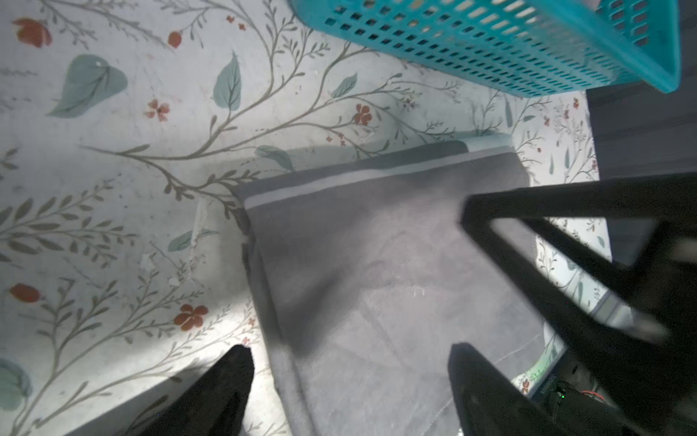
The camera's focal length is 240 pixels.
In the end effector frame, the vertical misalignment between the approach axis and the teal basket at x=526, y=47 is 0.109 metres up.
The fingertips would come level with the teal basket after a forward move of 0.137 metres.
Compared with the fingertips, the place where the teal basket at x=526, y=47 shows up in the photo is higher.
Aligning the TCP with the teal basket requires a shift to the right.
